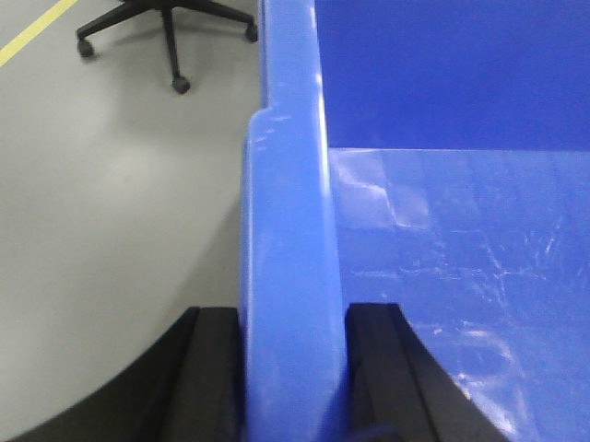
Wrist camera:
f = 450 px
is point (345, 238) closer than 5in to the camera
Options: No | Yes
No

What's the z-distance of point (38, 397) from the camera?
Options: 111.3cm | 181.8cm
111.3cm

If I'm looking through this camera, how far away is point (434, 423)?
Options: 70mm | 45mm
70mm

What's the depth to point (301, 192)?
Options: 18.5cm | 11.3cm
11.3cm

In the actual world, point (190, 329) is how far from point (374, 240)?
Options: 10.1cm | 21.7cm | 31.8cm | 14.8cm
21.7cm

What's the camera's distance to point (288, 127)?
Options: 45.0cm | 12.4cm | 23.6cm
12.4cm

